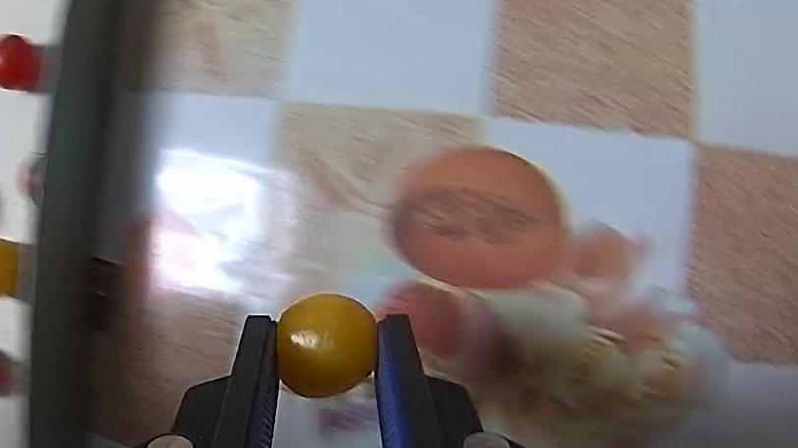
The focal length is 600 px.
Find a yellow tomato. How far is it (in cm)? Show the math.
Location: (324, 331)
Edges: (326, 293), (326, 396)
Apparent span = 396 − 293 = 103 px
Actual span ≈ 2.1 cm
Depth = focal length × actual span / apparent span = 600 × 2.1 / 103 = 12.2 cm
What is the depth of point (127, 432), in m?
0.193
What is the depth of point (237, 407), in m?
0.087
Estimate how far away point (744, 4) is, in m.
0.154
